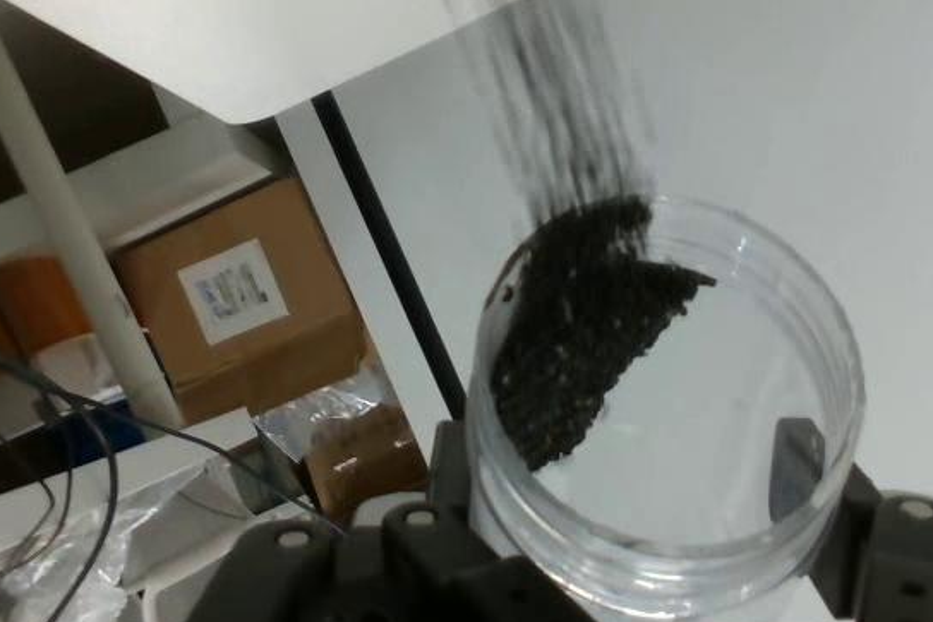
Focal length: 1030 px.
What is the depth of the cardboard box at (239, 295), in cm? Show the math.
Actual size ≈ 22.2 cm
Edges: (203, 216), (286, 399)
Size in pixels = √((286 − 203)² + (399 − 216)²) = 201 px
Distance = focal length × actual size / size in pixels = 1030 × 22.2 / 201 = 113.8 cm
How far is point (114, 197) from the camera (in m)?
1.04
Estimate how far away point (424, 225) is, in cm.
102.9
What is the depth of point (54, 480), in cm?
71.2
